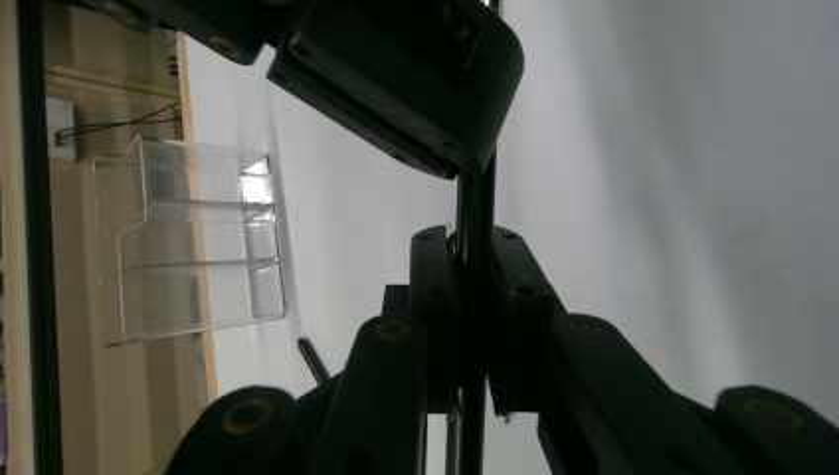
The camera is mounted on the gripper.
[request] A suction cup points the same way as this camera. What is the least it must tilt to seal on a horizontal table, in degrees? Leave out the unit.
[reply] 45
